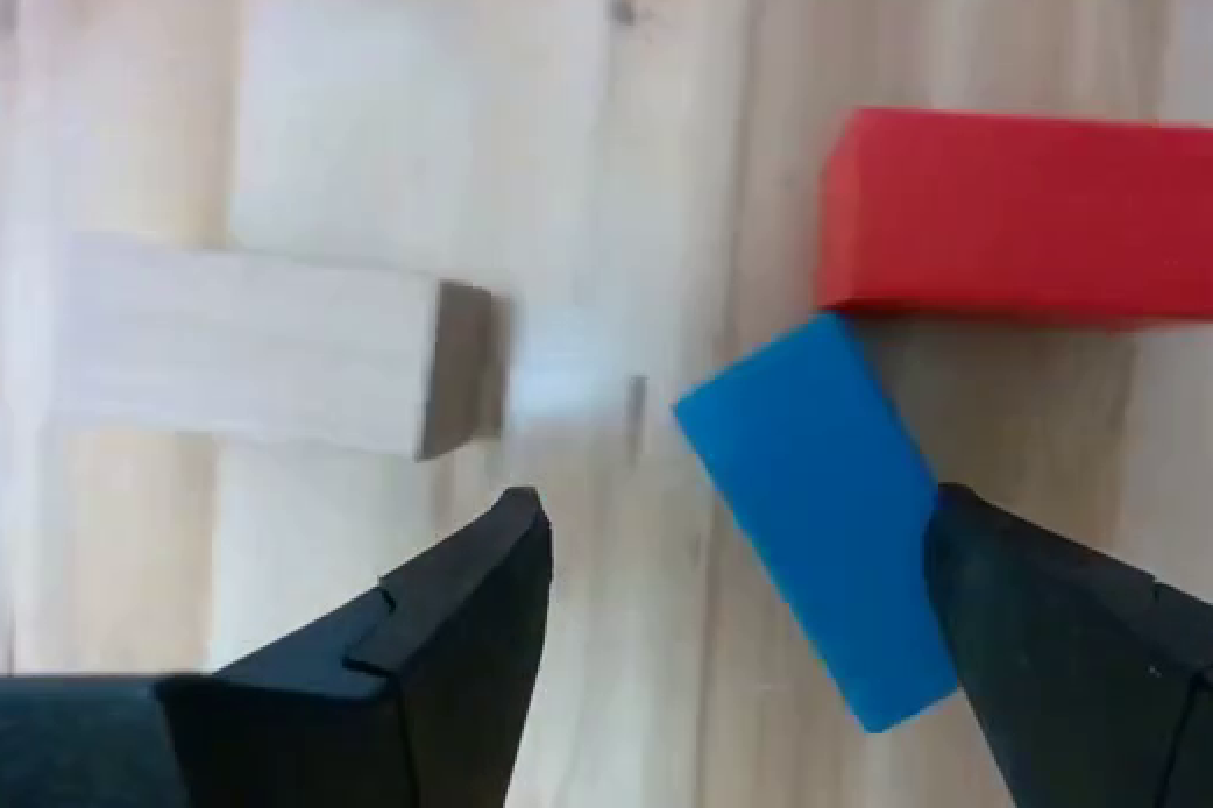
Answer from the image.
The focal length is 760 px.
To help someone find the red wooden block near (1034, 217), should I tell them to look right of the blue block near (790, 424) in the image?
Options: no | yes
yes

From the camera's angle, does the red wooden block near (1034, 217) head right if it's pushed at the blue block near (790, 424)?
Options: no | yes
no

